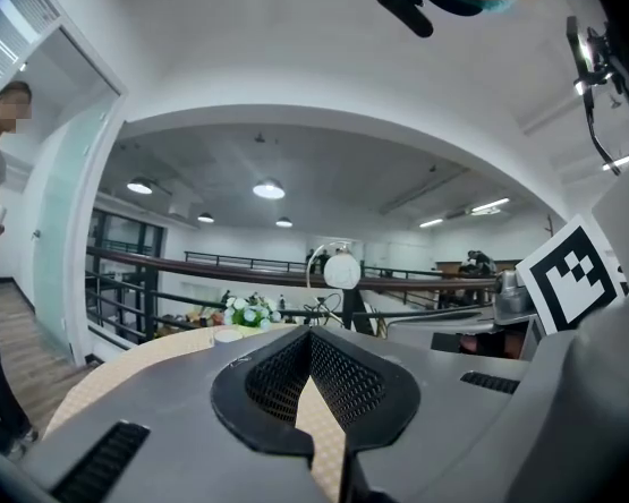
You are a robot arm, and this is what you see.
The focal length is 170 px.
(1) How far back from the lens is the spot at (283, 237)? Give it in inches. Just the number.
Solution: 231.3
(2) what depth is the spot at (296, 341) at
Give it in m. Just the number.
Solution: 0.094
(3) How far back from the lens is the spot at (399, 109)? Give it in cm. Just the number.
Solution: 107.2
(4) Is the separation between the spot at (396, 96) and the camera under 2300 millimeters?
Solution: Yes
